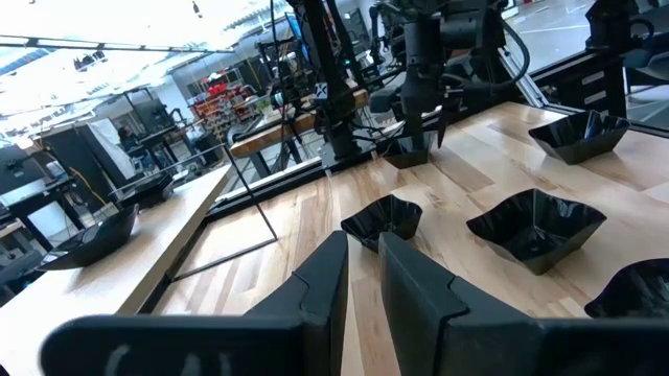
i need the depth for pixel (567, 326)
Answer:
0.1 ft
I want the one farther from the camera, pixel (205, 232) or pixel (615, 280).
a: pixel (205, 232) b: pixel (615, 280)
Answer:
a
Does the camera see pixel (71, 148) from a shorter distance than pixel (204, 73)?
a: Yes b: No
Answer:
a
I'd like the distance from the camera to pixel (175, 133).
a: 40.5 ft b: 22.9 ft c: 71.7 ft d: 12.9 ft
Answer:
d
